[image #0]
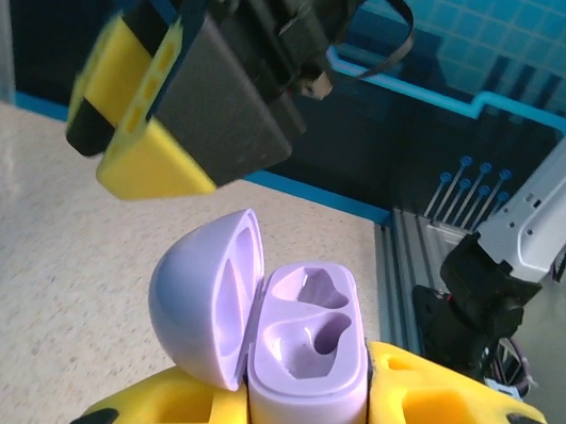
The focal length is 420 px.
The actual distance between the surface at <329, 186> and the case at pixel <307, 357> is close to 689 mm.
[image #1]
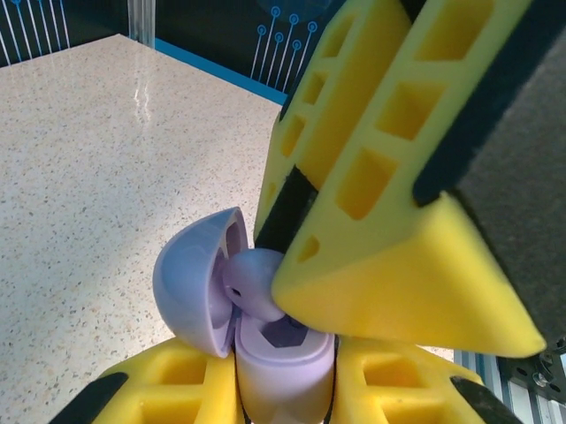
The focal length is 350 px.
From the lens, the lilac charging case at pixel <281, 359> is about 63 mm away.
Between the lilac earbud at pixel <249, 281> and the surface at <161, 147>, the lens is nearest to the lilac earbud at pixel <249, 281>.
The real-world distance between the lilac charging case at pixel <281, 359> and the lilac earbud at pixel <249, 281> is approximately 15 mm.
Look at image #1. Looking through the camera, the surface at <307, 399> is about 67 mm away.
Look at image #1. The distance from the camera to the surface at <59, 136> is 433 mm.
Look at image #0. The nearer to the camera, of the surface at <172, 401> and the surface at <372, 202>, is the surface at <172, 401>.
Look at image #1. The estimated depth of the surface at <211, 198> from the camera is 427 mm.
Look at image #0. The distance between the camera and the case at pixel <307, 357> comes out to 75 mm.
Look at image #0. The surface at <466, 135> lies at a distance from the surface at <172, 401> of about 696 mm.
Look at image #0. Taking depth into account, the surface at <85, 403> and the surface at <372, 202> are 555 mm apart.
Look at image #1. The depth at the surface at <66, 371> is 258 mm.
